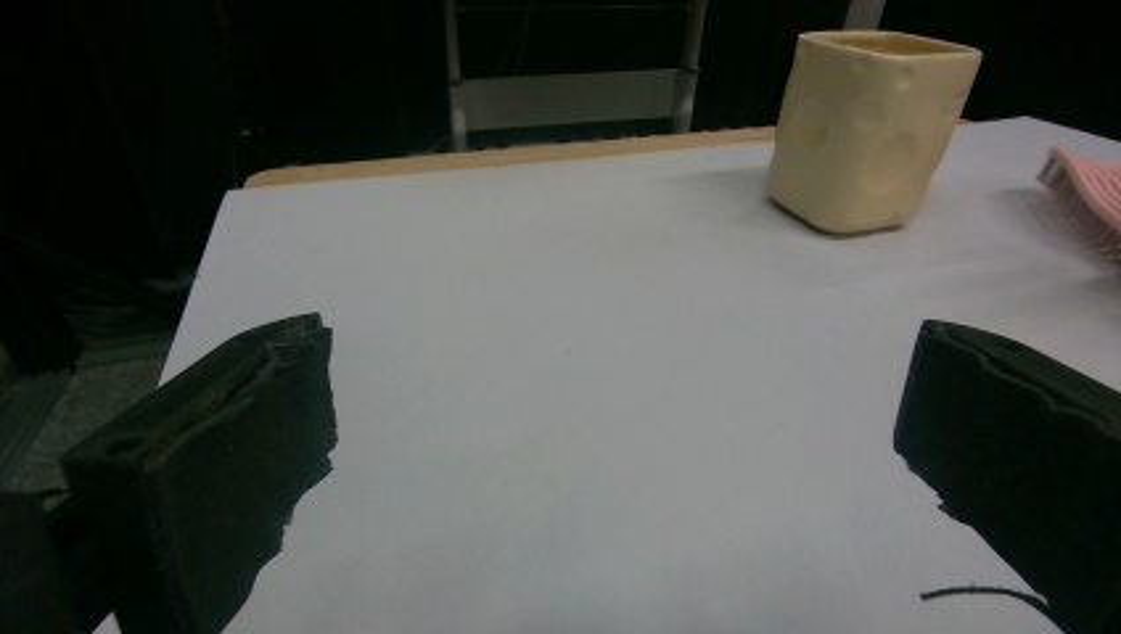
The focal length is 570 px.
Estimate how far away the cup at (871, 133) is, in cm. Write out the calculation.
Actual size ≈ 10.0 cm
Edge pixels: (780, 114), (945, 149)
Size in pixels = √((945 - 780)² + (149 - 114)²) = 169 px
Distance from the camera = focal length × actual size / size in pixels = 570 × 10.0 / 169 = 33.7 cm
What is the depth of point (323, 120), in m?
1.63
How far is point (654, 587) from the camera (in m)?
0.17
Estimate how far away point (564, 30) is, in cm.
172.7
